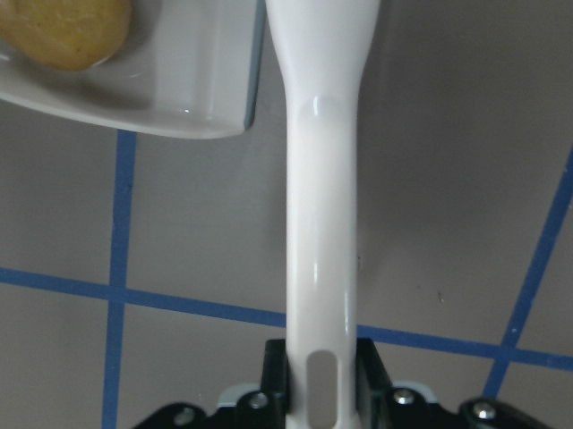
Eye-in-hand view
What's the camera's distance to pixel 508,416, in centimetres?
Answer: Around 10.2 centimetres.
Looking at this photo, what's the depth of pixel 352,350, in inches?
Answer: Around 5.4 inches.
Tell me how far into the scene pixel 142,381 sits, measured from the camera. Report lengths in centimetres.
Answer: Around 28.1 centimetres.
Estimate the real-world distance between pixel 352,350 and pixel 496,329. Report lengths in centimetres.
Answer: Around 16.6 centimetres.
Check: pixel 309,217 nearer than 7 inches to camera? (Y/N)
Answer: Y.
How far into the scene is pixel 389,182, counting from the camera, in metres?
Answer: Around 0.236 metres.
